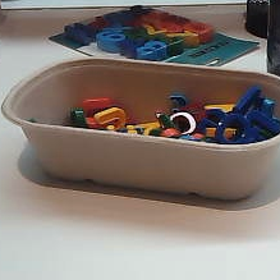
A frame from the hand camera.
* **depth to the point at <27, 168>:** 40.8 cm
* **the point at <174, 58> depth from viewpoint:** 56.7 cm
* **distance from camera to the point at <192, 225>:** 33.9 cm
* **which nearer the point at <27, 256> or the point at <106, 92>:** the point at <27, 256>
